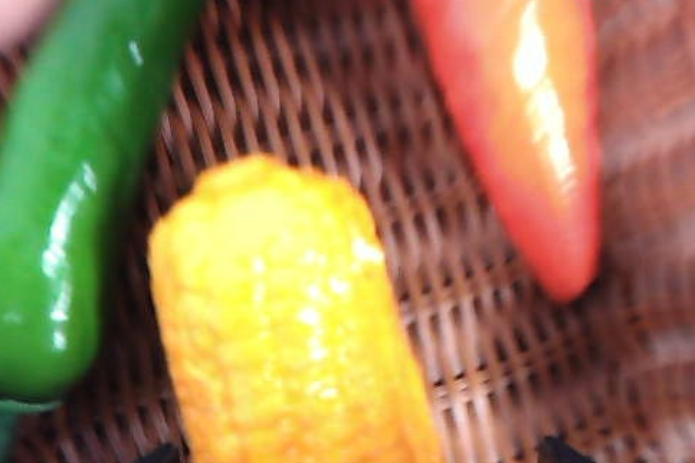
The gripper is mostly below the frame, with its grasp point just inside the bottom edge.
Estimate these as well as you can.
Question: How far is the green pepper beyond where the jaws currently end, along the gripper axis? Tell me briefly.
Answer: About 0.9in along the axis.

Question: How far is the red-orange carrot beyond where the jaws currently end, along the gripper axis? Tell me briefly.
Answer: About 1.4in along the axis.

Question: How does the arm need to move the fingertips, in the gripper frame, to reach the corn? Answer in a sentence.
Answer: The corn is 0.3in left, 0.5in up and 0.4in back.

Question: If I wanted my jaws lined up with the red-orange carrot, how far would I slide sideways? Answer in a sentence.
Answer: It comes to 1.2in right.

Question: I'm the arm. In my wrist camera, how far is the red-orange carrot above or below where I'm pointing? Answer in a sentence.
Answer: I'd say 2.5in up.

